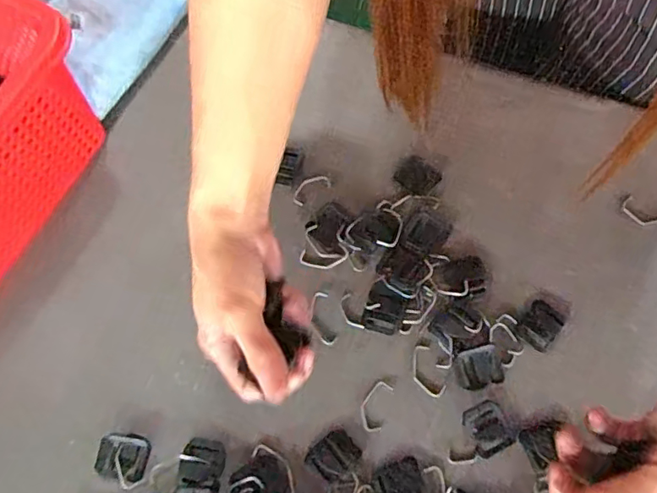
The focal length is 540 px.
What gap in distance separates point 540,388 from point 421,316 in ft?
0.33

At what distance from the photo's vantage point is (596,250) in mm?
400

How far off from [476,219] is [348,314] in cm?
12.7

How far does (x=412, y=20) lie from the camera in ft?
1.02

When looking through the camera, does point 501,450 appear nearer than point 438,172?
Yes

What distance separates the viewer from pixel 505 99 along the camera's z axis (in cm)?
43.3

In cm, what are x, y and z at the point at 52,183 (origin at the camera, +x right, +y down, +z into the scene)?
(-21.9, -5.0, 45.7)

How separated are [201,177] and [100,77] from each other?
0.22 metres

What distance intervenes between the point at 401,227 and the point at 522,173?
0.11 metres

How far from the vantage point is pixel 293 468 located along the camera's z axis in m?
0.38

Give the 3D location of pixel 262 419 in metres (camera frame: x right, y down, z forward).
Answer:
(-0.048, 0.126, 0.399)

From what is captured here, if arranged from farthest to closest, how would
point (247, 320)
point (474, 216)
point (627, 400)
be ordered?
point (474, 216) → point (627, 400) → point (247, 320)

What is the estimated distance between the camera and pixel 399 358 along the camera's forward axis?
39.6cm

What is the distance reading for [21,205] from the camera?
1.431 feet

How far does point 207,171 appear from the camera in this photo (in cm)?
32.5

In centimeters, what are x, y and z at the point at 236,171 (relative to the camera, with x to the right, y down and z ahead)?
(-5.4, -4.4, 32.7)

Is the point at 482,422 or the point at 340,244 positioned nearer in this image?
the point at 482,422

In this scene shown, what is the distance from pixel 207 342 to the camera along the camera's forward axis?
344 mm

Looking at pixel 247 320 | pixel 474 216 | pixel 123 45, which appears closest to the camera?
pixel 247 320

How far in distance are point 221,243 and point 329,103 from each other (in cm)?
18.1

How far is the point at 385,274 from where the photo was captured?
0.41 m

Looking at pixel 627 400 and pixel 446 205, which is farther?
pixel 446 205

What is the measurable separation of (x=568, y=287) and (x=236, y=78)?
27.9cm
